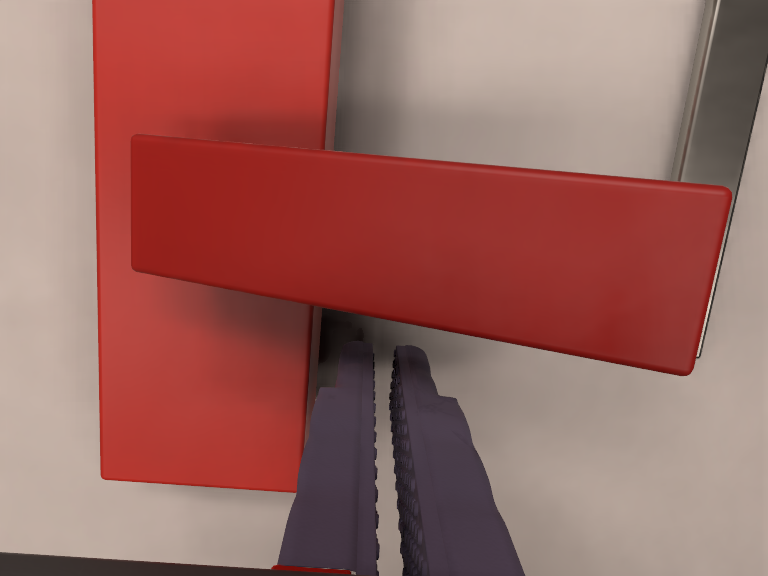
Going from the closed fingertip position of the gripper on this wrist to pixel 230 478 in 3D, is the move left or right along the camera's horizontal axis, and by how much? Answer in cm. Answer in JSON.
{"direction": "left", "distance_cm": 5.3}

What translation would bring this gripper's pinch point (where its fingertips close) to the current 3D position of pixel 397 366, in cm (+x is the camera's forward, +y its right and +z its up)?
(-2.2, 0.5, 0.6)

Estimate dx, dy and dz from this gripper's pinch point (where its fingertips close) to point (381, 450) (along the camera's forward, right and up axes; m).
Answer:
(0.035, 0.000, -0.039)

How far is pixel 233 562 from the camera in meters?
0.251

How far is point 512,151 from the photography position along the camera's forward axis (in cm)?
21.5

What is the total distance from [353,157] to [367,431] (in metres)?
0.065

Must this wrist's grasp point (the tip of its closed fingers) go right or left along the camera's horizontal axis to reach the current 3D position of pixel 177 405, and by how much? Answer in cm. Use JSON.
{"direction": "left", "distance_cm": 6.9}

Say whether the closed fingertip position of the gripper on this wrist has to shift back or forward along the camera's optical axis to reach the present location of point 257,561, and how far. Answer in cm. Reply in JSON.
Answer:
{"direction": "forward", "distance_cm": 4.6}

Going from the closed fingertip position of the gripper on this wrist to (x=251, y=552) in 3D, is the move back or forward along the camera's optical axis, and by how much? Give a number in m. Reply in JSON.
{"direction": "forward", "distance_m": 0.045}

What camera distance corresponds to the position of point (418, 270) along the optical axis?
11.8cm

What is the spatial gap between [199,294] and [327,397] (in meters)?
0.059

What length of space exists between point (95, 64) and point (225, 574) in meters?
0.152

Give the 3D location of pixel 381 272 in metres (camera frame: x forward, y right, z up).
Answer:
(0.121, -0.001, 0.003)

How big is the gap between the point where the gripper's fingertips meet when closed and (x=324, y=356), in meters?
0.035

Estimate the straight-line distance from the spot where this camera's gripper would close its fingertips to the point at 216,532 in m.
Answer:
0.115

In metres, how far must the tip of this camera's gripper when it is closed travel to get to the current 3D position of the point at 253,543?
0.111

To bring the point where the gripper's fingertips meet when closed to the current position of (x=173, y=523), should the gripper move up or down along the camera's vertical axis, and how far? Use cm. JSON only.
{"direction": "down", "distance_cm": 7.3}

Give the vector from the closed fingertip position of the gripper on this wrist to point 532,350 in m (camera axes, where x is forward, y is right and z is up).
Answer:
(0.027, 0.064, 0.006)

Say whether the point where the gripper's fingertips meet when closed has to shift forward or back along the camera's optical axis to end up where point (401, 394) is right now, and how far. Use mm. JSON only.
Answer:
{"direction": "back", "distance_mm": 41}

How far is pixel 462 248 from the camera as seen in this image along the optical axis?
11.4 centimetres
